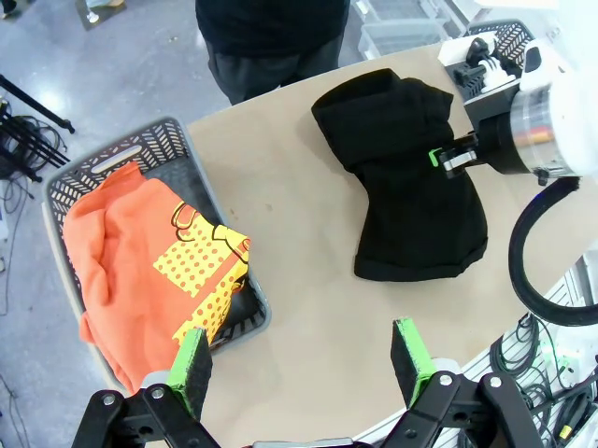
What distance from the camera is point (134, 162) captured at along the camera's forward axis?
1.477 feet

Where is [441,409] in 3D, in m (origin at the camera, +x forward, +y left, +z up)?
(0.081, -0.041, -0.053)

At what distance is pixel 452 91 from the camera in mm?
619

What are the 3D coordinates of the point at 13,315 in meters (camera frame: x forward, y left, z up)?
(1.179, 1.380, -0.439)

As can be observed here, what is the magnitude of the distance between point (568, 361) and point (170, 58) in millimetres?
2027

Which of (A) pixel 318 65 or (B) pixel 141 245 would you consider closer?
(B) pixel 141 245

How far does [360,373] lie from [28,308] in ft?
5.075

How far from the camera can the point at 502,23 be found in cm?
53.8

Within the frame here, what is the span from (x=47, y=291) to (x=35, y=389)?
0.513m

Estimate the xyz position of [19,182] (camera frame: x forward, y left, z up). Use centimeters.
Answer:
(128.8, 141.2, 21.8)

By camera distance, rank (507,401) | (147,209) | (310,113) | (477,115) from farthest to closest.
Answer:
1. (310,113)
2. (147,209)
3. (477,115)
4. (507,401)

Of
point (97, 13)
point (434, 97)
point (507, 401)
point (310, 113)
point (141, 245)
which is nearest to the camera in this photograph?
point (507, 401)

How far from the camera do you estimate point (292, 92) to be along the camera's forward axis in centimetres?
57.2

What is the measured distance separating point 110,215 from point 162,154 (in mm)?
150

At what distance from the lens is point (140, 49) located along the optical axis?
1489mm

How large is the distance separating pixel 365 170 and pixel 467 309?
310 millimetres

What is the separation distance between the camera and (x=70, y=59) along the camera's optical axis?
143.7 centimetres

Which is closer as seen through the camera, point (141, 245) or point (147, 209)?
point (141, 245)

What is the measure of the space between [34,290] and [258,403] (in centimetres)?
138.9

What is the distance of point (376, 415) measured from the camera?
0.495m

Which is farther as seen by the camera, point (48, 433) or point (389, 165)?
point (48, 433)

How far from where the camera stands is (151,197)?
0.401 m

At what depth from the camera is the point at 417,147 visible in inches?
19.74
